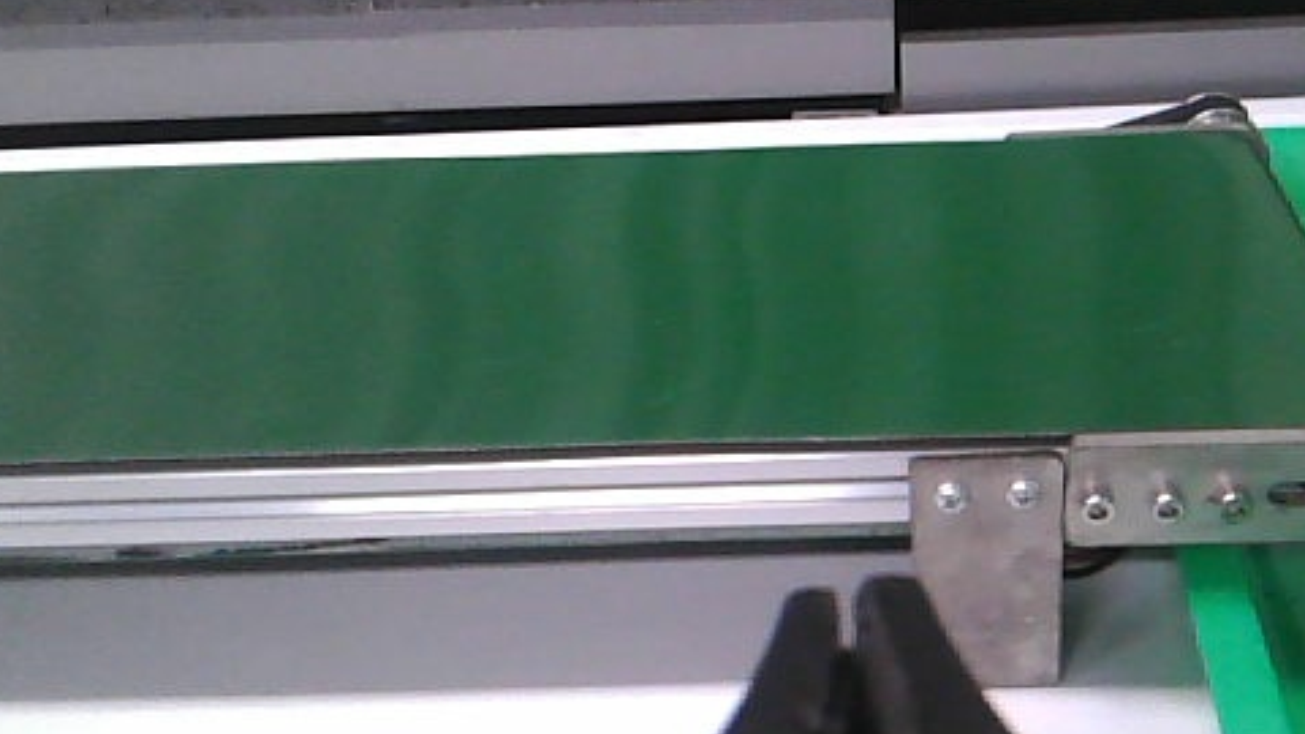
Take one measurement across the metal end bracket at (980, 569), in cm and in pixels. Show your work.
Physical size ≈ 3.2 cm
Endpoints: (917, 569), (1061, 569)
Size in the image = 1061 - 917 = 144 px
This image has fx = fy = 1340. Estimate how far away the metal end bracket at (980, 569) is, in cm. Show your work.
Distance = focal length · physical size / size in the image = 1340 · 3.2 / 144 = 29.8 cm
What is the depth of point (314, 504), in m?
0.300
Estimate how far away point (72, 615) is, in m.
0.356
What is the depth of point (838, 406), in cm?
30.0
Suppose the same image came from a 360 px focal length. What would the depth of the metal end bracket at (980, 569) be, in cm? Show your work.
Distance = focal length · physical size / size in the image = 360 · 3.2 / 144 = 8.0 cm
